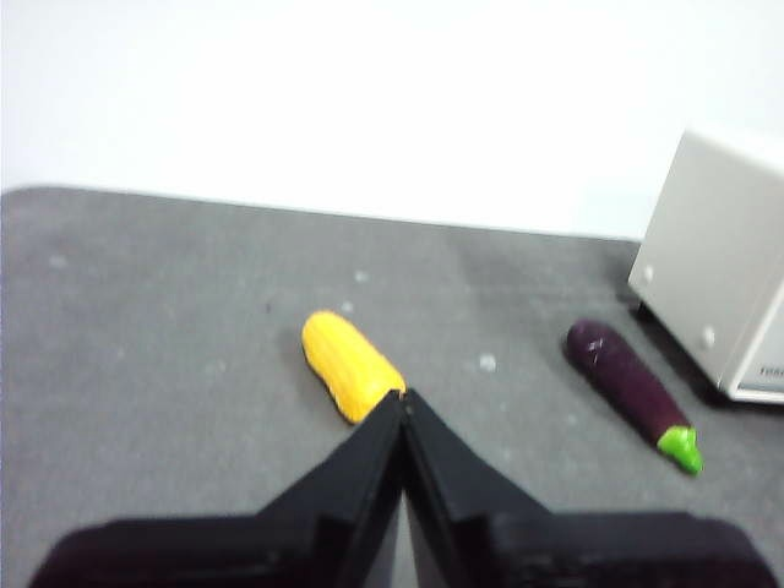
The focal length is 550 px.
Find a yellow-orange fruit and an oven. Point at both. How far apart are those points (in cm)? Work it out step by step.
Yellow-orange fruit: pixel (349, 363), depth ≈ 40.6 cm
Oven: pixel (723, 295), depth ≈ 46.8 cm
Difference in the image plane ≈ 31.1 cm
Depth difference = 46.8 - 40.6 = 6.2 cm
Distance = √(difference in the image plane² + depth difference²) = √(31.1² + 6.2²) = 31.7 cm
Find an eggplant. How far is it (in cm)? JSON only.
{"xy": [627, 390], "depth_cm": 44.8}
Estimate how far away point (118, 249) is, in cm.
58.8
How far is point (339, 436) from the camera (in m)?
0.389
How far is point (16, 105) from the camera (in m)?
0.667
